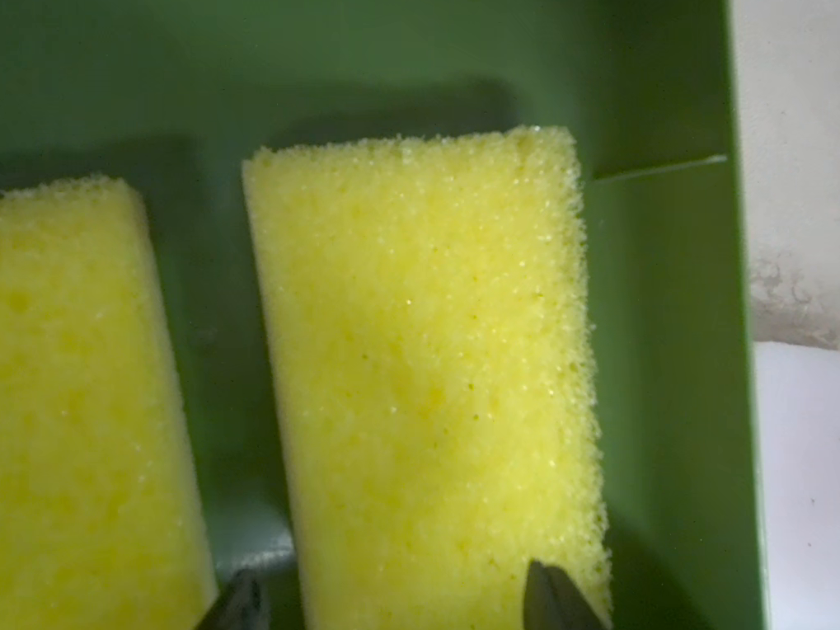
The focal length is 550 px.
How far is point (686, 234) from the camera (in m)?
0.111
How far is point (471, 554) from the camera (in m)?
0.117
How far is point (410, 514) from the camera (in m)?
0.112
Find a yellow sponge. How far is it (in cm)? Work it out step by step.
Pixel: (420, 242)
Opposite edges: (285, 462), (593, 419)
Apparent span = √((593 - 285)² + (462 - 419)²) = 311 px
Physical span ≈ 6.8 cm
Distance from the camera = focal length · physical span / apparent span = 550 · 6.8 / 311 = 12.0 cm
